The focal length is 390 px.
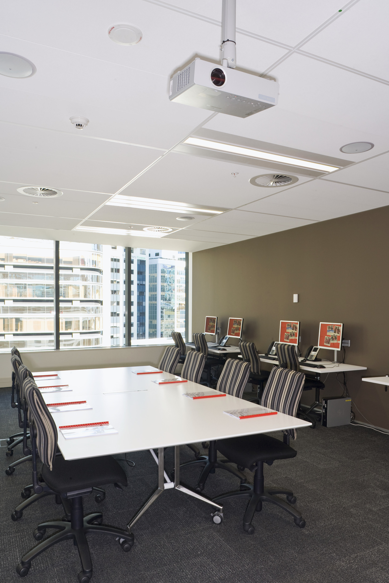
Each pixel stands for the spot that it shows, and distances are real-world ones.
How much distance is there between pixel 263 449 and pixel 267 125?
2402 millimetres

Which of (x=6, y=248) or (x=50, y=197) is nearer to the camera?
(x=50, y=197)

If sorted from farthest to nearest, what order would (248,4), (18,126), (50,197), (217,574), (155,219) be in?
(155,219)
(50,197)
(18,126)
(217,574)
(248,4)

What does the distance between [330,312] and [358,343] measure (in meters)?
0.66

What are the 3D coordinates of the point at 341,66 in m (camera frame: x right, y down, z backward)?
(0.79, -1.20, -2.10)

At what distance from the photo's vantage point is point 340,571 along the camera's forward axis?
2406 mm

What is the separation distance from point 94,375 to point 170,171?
8.73ft

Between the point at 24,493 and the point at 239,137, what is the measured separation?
3384 mm

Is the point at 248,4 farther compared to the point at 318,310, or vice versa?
the point at 318,310

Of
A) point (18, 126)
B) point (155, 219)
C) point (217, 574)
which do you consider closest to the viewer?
point (217, 574)

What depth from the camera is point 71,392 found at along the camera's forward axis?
3.91m

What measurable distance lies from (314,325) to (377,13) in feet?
16.3

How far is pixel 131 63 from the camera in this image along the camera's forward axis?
2083mm

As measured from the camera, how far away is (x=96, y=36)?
1.89m

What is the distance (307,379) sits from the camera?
5.67 metres

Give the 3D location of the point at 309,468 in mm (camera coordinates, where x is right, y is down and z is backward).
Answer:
(1144, 1767, -3942)

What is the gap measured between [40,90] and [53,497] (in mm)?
3149

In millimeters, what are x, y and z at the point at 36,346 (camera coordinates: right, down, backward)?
(-3323, 1154, -8240)

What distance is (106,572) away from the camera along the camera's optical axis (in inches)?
93.9

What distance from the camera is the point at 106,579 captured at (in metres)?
2.32

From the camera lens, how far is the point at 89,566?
7.66ft

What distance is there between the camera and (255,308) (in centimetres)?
766

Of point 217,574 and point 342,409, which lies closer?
point 217,574
